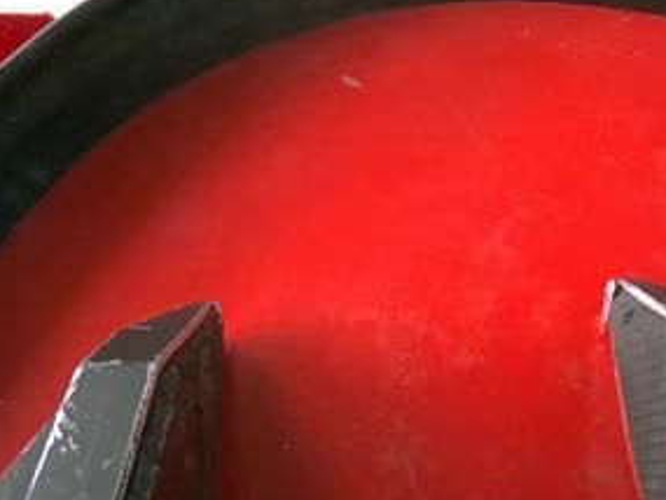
Prompt: If I'm looking through this camera, how far away is the point at <503, 10>? Reply in plain English.
Response: From the viewpoint of this photo, the point at <503, 10> is 12.6 cm away.

Prompt: Length of the straight line joining the point at <625, 139> and the point at <125, 3>? Reply in plain English.
Response: The segment joining the point at <625, 139> and the point at <125, 3> has a length of 6.3 cm.

Prompt: camera to the point at <47, 192> distance pls
Reply in plain English.
Response: Along the camera's viewing axis, the point at <47, 192> is 10.8 cm out.

Prompt: Distance from the point at <120, 321> to the point at <503, 10>? Reply in plain English.
Response: The estimated distance from the point at <120, 321> to the point at <503, 10> is 6.6 cm.

